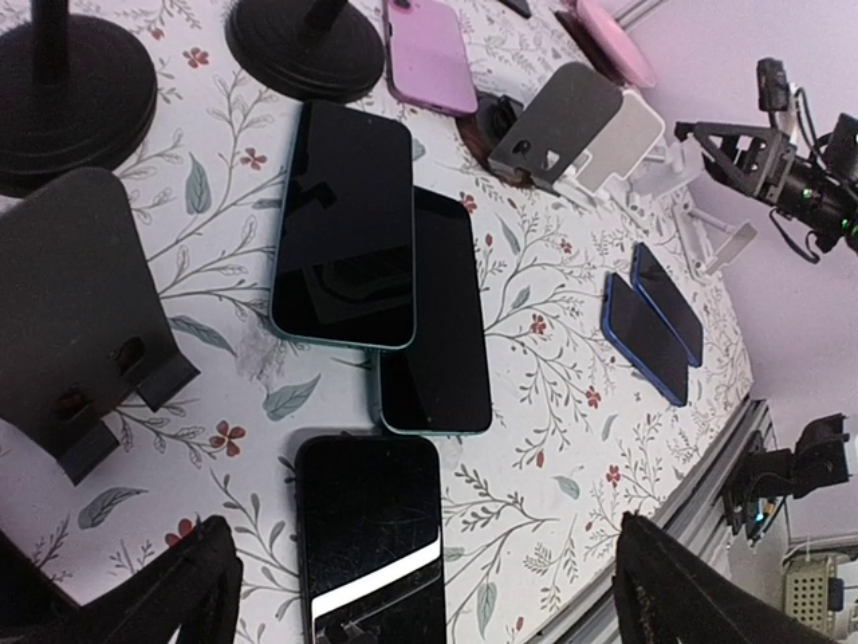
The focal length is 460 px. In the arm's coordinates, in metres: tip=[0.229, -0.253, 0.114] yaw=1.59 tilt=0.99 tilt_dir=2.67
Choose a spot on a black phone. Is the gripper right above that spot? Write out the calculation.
Black phone: pixel (368, 490)
Spot straight below the gripper: (278, 514)
Error right in the picture ≈ 0.037 m
Error up in the picture ≈ 0.013 m
Picture right, in the arm's axes = (cos(yaw), sin(yaw)) = (cos(1.59), sin(1.59)) = (-0.019, 1.000)
Picture up, in the arm's axes = (-sin(yaw), cos(yaw)) = (-1.000, -0.019)
Move = error right × picture right + error up × picture up = 0.037 × (-0.019, 1.000) + 0.013 × (-1.000, -0.019) = (-0.014, 0.037) m
New position = tip + move = (0.229, -0.253) + (-0.014, 0.037) = (0.215, -0.216) m
Distance to move = √((-0.014)² + 0.037²) = 0.040 m
Lined up (within 0.02 m)? 0.040 ≥ 0.02, so no
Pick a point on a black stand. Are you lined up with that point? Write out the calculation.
Black stand: pixel (309, 50)
Spot straight below the gripper: (278, 514)
Error right in the picture ≈ -0.026 m (measured in the arm's xy plane; from this camera angle, the point appears right of the landing spot)
Error up in the picture ≈ 0.253 m
Picture right, in the arm's axes = (cos(yaw), sin(yaw)) = (cos(1.59), sin(1.59)) = (-0.019, 1.000)
Picture up, in the arm's axes = (-sin(yaw), cos(yaw)) = (-1.000, -0.019)
Move = error right × picture right + error up × picture up = -0.026 × (-0.019, 1.000) + 0.253 × (-1.000, -0.019) = (-0.253, -0.031) m
New position = tip + move = (0.229, -0.253) + (-0.253, -0.031) = (-0.024, -0.284) m
Distance to move = √((-0.253)² + (-0.031)²) = 0.255 m
Lined up (within 0.02 m)? 0.255 ≥ 0.02, so no
